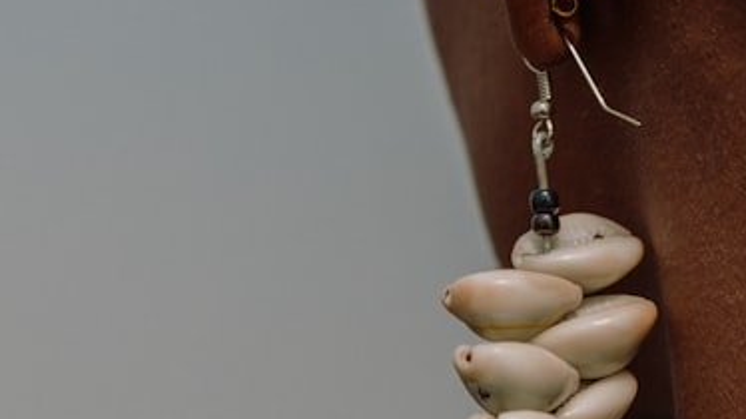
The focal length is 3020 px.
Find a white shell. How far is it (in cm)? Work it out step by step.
Position in the image: (511, 302)
Endpoints: (441, 304), (583, 296)
Span in pixels = sqrt((583 - 441)**2 + (304 - 296)**2) = 142 px
Physical span ~ 1.9 cm
Depth = focal length * physical span / span in pixels = 3020 * 1.9 / 142 = 40.4 cm
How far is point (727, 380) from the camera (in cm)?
38.0
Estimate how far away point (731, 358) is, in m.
0.379
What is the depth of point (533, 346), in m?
0.401
